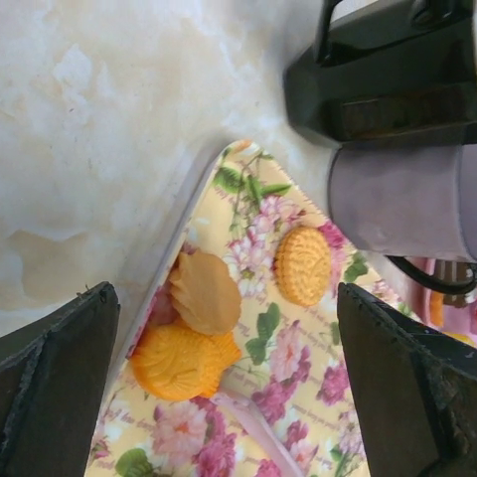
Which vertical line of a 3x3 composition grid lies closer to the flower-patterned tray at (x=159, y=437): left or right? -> left
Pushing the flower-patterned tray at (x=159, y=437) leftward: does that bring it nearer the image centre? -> no
